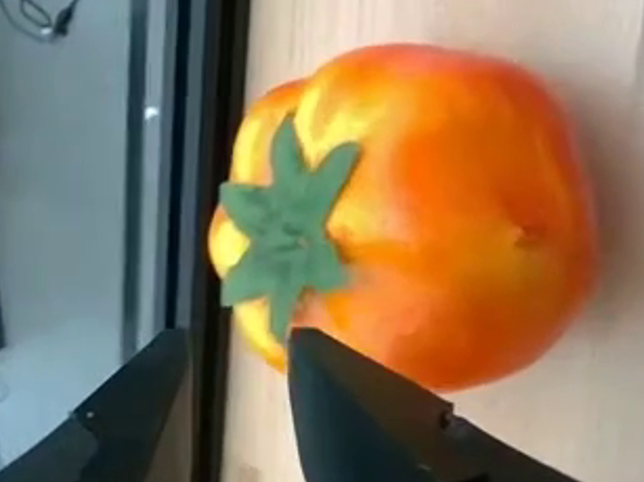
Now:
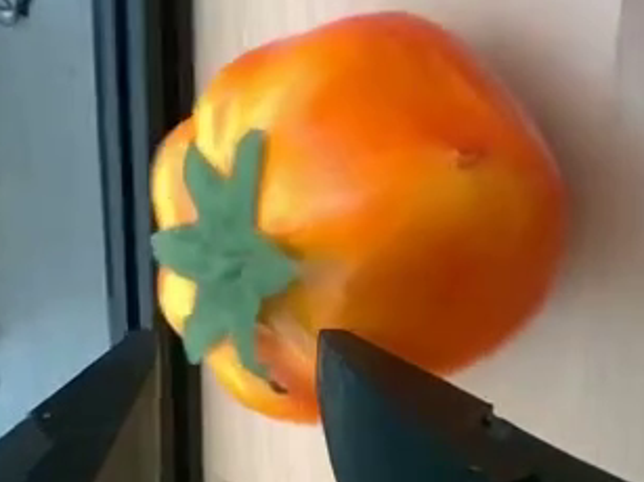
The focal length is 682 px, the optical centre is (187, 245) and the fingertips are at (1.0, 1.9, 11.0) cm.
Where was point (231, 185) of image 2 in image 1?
[313, 176]
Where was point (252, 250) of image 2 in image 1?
[312, 237]
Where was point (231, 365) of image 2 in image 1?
[262, 326]
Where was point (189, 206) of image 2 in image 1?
[266, 171]
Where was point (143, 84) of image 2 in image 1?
[199, 95]
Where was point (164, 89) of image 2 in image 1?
[217, 101]
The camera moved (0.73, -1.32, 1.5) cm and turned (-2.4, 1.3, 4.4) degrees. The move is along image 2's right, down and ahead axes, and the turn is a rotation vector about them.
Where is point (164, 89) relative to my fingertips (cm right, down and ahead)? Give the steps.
Same point in image 1: (217, 101)
Lens distortion: small
Corrected for the turn = (217, 101) rotated by (2.4, -1.3, -4.4) degrees = (189, 70)
Shift in x = 189 - 164 = 25 px
Pixels from centre = 189 - 187 = 2 px
Depth = (focal length * move right - pixels from centre * move ahead) / shift = (682 * 0.73 - 2 * 1.5) / 25 = (497.86 - 3) / 25 = 494.86 / 25 = 19.8 cm
Right of the camera = (x - centre x) * depth / focal length = (164 - 187) * 19.8 / 682 = -0.7 cm
Down from the camera = (y - centre y) * depth / focal length = (89 - 245) * 19.8 / 682 = -4.5 cm
From the fingertips = (right, down, depth) - fingertips = (-0.7, -4.5, 19.8) - (1.0, 1.9, 11.0) = (-1.7, -6.4, 8.8) cm
Between the fingers? no
